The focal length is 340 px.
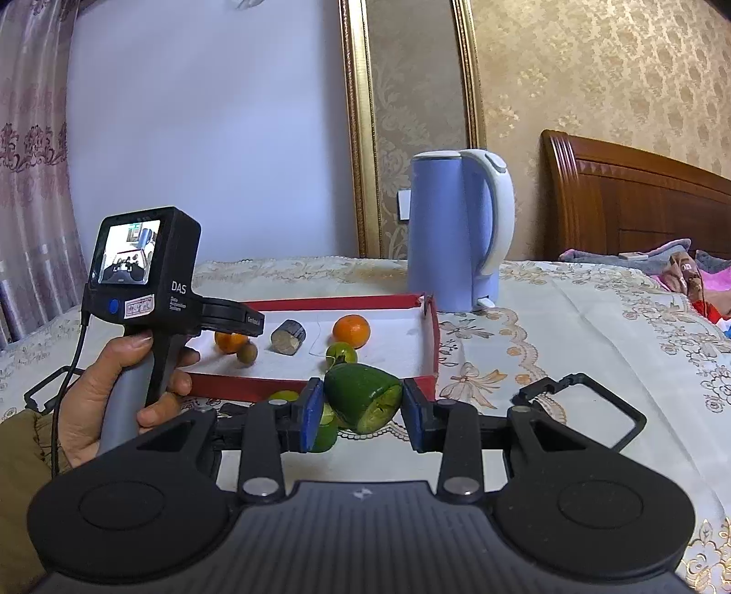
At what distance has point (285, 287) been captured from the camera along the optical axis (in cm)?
65.4

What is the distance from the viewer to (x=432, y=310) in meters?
0.42

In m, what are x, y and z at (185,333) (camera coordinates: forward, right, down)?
(0.231, -0.132, 0.022)

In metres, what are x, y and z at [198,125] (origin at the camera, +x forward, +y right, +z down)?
(0.987, -0.578, -0.634)

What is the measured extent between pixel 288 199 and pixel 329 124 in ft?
0.93

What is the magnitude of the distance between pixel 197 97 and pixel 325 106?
47.8 cm

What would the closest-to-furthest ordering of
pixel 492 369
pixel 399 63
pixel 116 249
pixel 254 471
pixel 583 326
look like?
pixel 254 471
pixel 116 249
pixel 492 369
pixel 583 326
pixel 399 63

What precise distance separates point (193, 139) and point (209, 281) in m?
0.65

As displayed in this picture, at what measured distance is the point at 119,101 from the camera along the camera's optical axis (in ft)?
3.02

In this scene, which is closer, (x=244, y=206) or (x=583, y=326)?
(x=583, y=326)

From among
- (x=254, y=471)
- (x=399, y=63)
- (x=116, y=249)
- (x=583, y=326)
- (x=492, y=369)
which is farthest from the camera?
(x=399, y=63)

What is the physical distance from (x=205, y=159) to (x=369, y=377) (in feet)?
3.88

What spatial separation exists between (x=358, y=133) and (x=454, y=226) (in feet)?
2.03

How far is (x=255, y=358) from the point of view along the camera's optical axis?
15.35 inches

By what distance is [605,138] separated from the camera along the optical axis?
922 millimetres

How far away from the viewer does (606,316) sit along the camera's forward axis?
1.383 feet

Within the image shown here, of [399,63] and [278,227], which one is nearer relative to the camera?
[399,63]

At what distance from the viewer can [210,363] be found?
398mm

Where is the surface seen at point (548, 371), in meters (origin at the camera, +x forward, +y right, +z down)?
(0.326, 0.202, 0.072)

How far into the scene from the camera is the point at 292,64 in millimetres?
916

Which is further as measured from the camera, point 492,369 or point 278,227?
point 278,227

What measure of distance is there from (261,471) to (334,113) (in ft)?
3.71

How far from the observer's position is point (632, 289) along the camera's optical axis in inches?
19.82
